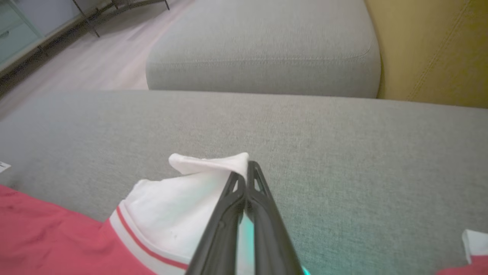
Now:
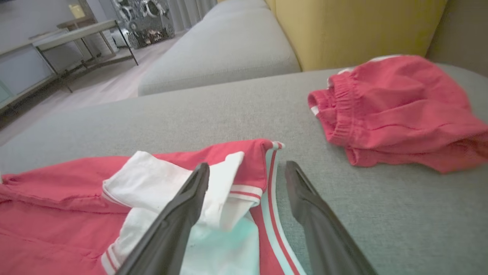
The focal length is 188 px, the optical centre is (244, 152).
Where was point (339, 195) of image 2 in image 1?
out of view
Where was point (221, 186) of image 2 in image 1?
out of view
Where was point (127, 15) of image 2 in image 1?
out of view
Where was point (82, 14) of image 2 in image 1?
out of view
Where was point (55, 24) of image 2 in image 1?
out of view
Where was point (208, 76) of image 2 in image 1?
[237, 64]
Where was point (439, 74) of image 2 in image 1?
out of view
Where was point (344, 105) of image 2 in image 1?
out of view
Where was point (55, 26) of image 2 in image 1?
out of view
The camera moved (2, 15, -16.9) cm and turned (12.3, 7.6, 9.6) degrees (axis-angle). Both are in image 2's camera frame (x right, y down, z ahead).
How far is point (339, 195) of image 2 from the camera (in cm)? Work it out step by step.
In image 1: out of view, so can't triangulate
Depth by eye ≈ 17.5 cm
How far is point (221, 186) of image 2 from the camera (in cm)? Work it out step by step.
In image 1: out of view, so can't triangulate
Depth by eye ≈ 15.0 cm
